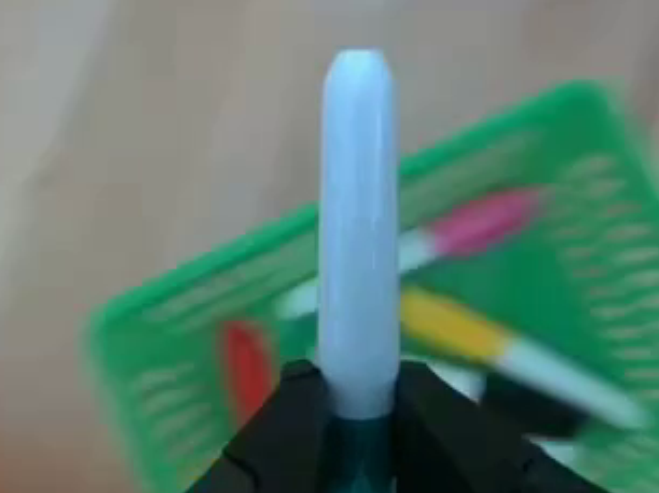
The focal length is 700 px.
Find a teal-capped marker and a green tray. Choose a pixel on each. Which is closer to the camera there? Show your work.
Teal-capped marker: at (358, 207), depth ≈ 9.7 cm
Green tray: at (597, 283), depth ≈ 21.3 cm
Depths: 9.7 < 21.3
Answer: teal-capped marker
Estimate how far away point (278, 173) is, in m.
0.238
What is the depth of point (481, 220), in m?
0.219
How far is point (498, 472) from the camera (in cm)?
7.0
